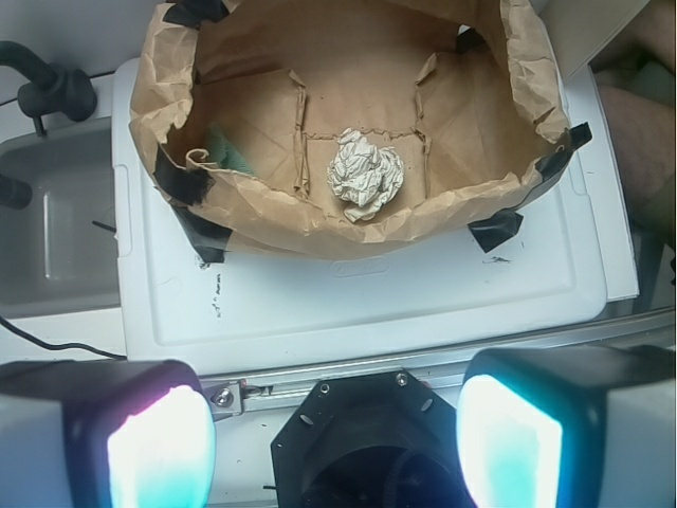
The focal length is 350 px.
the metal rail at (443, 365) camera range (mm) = 288
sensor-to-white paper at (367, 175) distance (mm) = 267
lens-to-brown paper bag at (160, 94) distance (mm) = 199
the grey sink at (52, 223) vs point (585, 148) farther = grey sink at (52, 223)
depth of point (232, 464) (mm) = 297
